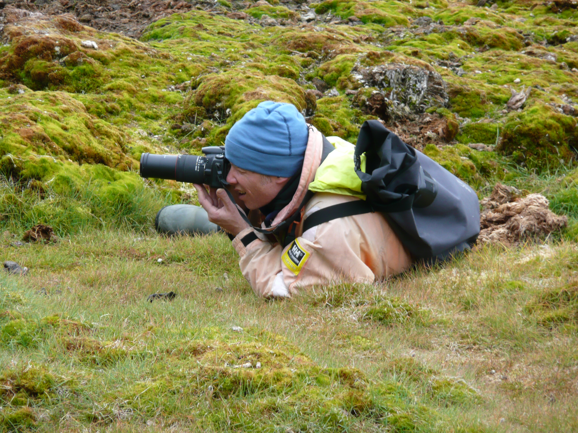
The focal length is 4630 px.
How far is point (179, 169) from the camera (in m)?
12.47
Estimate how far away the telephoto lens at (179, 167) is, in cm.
1252.0
